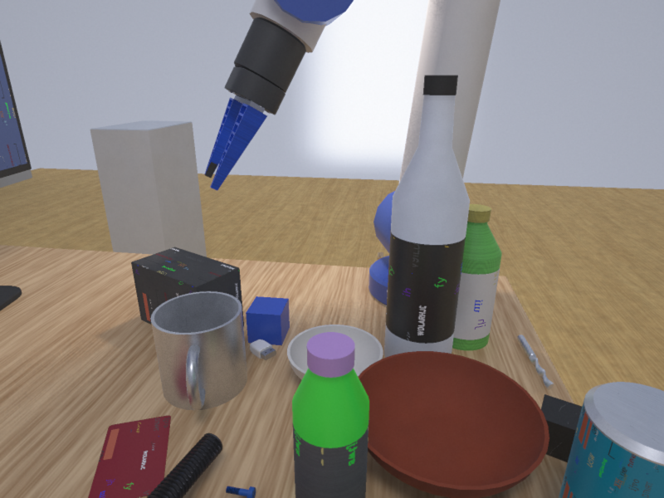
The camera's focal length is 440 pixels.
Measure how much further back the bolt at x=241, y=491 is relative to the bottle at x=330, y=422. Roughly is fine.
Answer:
about 65 millimeters
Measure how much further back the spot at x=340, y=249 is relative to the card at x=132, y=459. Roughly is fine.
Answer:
about 2515 millimeters
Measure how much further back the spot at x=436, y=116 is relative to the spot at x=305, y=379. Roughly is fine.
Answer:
about 121 millimeters
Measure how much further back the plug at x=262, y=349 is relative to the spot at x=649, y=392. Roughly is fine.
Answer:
about 232 millimeters
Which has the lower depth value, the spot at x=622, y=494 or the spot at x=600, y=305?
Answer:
the spot at x=622, y=494
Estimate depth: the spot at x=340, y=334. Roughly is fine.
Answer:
about 282 millimeters
